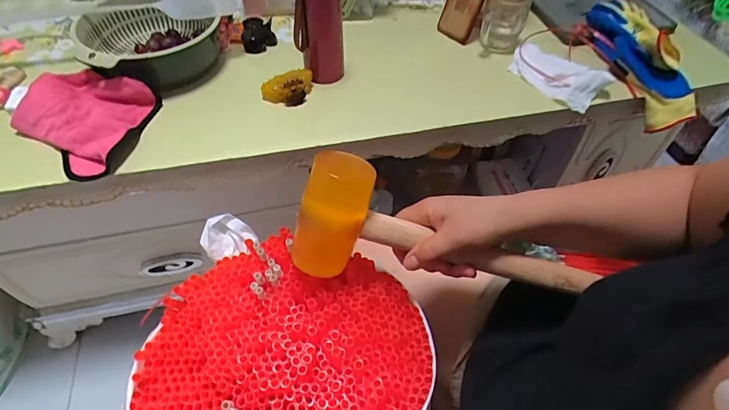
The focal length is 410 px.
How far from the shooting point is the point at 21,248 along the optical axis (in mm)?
678

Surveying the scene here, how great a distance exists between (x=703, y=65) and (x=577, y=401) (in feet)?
3.28

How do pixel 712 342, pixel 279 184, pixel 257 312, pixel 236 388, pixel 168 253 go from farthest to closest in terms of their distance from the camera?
pixel 168 253 → pixel 279 184 → pixel 257 312 → pixel 236 388 → pixel 712 342

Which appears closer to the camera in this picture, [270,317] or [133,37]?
[270,317]

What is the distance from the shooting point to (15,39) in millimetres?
773

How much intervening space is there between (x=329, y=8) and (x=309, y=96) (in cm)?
13.8

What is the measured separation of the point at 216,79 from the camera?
2.431ft

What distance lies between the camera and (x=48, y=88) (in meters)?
0.61

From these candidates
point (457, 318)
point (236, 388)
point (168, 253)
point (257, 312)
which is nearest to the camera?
point (236, 388)

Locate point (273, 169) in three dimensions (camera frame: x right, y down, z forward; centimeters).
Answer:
(-13.9, -5.4, 63.5)

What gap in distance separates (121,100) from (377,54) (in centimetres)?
42.9

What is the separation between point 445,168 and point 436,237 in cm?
56.0

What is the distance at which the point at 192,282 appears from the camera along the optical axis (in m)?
0.43

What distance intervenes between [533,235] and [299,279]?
0.24m

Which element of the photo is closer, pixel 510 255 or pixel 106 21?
pixel 510 255

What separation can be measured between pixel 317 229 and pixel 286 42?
497 mm

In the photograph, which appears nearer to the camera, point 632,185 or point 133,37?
point 632,185

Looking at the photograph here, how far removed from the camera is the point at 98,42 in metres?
0.70

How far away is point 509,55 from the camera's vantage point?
0.82 metres

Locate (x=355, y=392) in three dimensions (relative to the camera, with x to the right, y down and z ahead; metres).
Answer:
(-0.008, 0.170, 0.376)

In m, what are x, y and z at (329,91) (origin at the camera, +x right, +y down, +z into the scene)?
(-0.061, -0.199, 0.728)

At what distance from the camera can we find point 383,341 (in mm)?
394

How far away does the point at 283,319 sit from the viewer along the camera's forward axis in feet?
1.31
